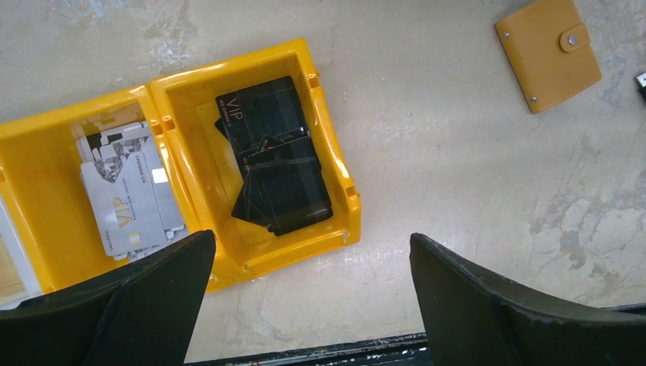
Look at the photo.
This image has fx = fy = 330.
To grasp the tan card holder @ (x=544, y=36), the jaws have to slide right.
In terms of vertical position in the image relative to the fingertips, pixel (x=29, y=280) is further down.
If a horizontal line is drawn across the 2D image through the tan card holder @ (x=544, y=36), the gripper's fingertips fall below it.
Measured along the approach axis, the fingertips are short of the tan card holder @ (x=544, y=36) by 10 in.
